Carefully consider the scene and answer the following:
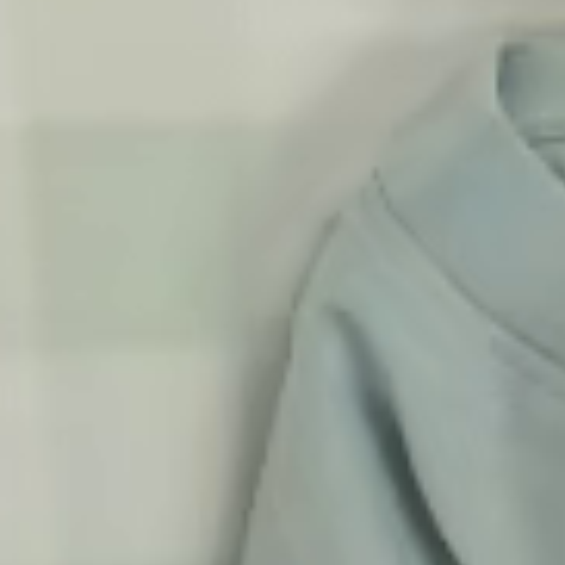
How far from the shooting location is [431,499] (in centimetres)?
29.2

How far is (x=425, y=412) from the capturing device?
0.290 metres

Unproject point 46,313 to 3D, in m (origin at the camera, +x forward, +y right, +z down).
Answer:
(0.279, -0.046, 0.006)

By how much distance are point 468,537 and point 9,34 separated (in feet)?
0.441

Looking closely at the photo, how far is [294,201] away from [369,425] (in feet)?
0.155

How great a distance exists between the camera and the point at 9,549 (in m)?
0.283

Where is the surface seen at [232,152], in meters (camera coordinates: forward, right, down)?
(0.281, -0.010, -0.025)

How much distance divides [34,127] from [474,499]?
115mm

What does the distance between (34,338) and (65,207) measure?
0.085 ft

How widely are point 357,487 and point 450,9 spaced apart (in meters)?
0.095

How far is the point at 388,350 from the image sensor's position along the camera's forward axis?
28.7cm

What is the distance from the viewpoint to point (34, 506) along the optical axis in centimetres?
28.3

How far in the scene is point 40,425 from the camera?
0.923 feet

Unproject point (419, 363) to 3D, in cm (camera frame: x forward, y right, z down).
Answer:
(28.8, 2.8, 1.6)

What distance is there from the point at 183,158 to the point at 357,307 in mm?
45

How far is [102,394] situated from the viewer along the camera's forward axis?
283mm

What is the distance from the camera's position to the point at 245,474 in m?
0.289

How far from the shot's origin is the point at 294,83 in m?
0.281
